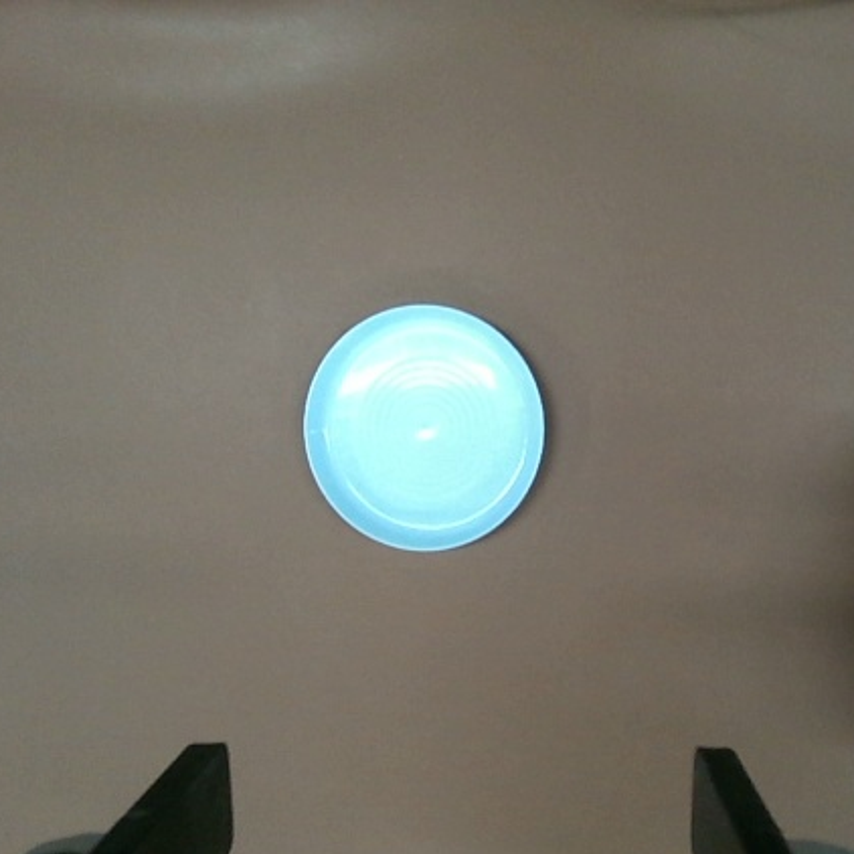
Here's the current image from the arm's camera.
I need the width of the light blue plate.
Approx. 0.183 m
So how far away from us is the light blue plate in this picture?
Approx. 0.602 m
